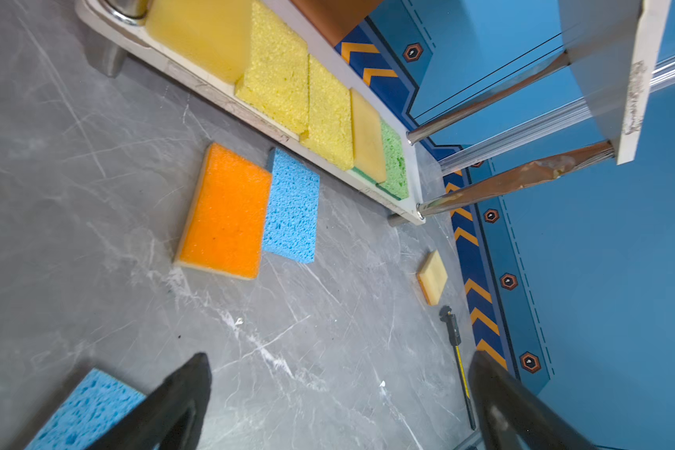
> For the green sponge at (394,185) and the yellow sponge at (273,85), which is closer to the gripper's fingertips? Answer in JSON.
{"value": "yellow sponge"}
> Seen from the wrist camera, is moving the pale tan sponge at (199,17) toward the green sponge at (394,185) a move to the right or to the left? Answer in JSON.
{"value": "right"}
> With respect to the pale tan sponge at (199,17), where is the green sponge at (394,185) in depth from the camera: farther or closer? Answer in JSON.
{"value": "farther"}
